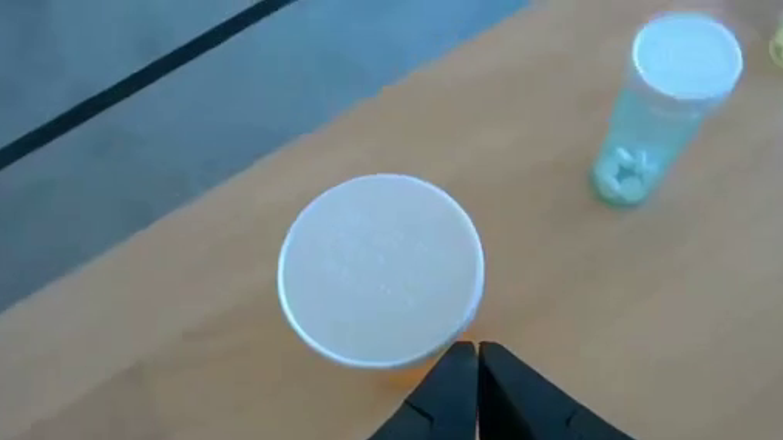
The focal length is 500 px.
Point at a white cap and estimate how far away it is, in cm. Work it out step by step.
Location: (383, 255)
Opposite edges: (278, 271), (482, 271)
Apparent span = 482 - 278 = 204 px
Physical span ≈ 4.6 cm
Depth = focal length × physical span / apparent span = 500 × 4.6 / 204 = 11.3 cm
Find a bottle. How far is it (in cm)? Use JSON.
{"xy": [684, 67], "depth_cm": 12.6}
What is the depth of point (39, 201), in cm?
135.5
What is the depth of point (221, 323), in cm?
18.0
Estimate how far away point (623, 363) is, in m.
0.163
